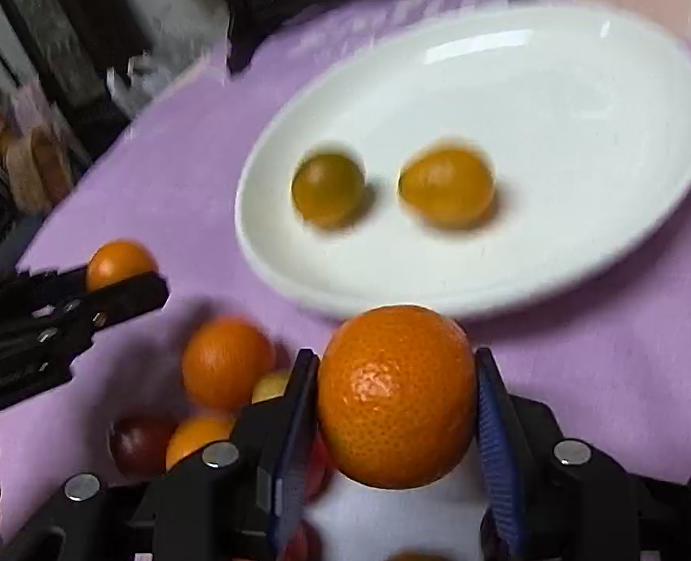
Question: Of the spot at pixel 460,41 and the spot at pixel 316,328, which lies nearer to the camera?
Answer: the spot at pixel 316,328

Question: Which of the spot at pixel 260,511 and the spot at pixel 106,94 is at the front, depth-wise?
Answer: the spot at pixel 260,511

Question: Compared with the spot at pixel 78,197, is the spot at pixel 320,223 closer to the camera?
Answer: yes

Question: how far away is the spot at pixel 260,511 from the spot at pixel 460,41
(Unit: centimeters) A rough figure will do. Don't use digits.
Answer: thirty-two centimetres

Question: Can you estimate how far the spot at pixel 316,328 is from the spot at pixel 78,197? (Unit: centimeters) A rough figure will do. Don't use digits.
Answer: thirty-nine centimetres

